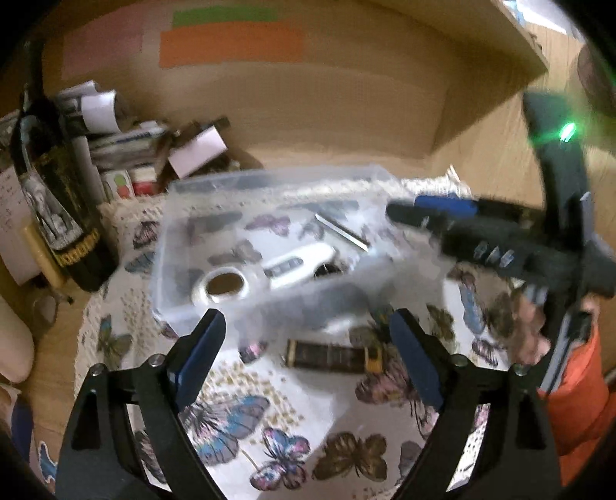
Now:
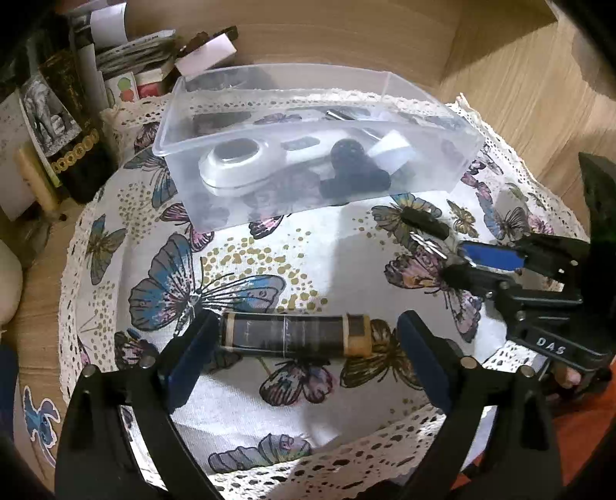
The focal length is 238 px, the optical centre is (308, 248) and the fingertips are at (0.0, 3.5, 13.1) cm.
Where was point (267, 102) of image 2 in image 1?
[258, 200]
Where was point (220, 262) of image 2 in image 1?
[215, 383]
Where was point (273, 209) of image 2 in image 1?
[260, 336]
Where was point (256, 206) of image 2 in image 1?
[245, 332]
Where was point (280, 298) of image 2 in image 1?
[265, 415]
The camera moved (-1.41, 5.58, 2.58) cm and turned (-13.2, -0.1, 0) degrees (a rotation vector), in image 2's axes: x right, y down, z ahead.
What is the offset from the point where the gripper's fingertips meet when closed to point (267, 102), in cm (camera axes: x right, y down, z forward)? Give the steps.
Same point in image 1: (258, 200)
Lens distortion: too large to triangulate
Estimated depth ≈ 25.9 cm
Right of the camera ≈ -5.2 cm
Down from the camera ≈ -18.8 cm
Offset = (right, down, depth) − fingertips = (-5.2, -18.8, 25.9) − (0.0, 3.5, 13.1) = (-5.2, -22.3, 12.8) cm
Between the fingers? no
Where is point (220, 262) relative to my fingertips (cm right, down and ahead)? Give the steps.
Same point in image 1: (215, 383)
Lens distortion: too large to triangulate
Estimated depth ≈ 14.0 cm
Right of the camera ≈ -5.5 cm
Down from the camera ≈ 0.9 cm
Offset = (right, down, depth) − fingertips = (-5.5, 0.9, 14.0) − (0.0, 3.5, 13.1) = (-5.5, -2.6, 0.9) cm
Between the fingers? no
